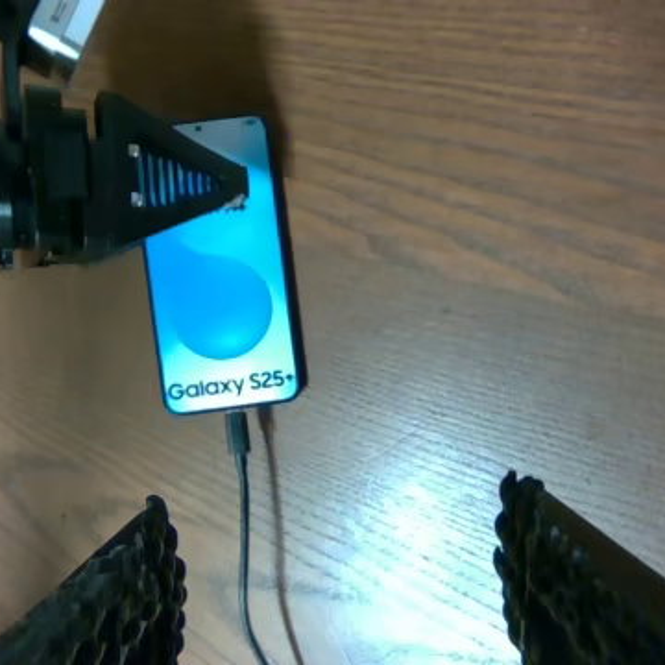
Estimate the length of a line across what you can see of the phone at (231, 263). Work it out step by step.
True size ≈ 7.6 cm
Endpoints: (148, 273), (290, 256)
Size in pixels = √((290 − 148)² + (273 − 256)²) = 143 px
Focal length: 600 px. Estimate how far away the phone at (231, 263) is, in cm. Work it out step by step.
Depth = focal length × true size / size in pixels = 600 × 7.6 / 143 = 31.9 cm
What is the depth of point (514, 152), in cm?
27.5
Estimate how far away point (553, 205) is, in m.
0.270
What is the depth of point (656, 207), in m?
0.252
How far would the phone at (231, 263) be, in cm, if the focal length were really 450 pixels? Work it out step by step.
Depth = focal length × true size / size in pixels = 450 × 7.6 / 143 = 23.9 cm
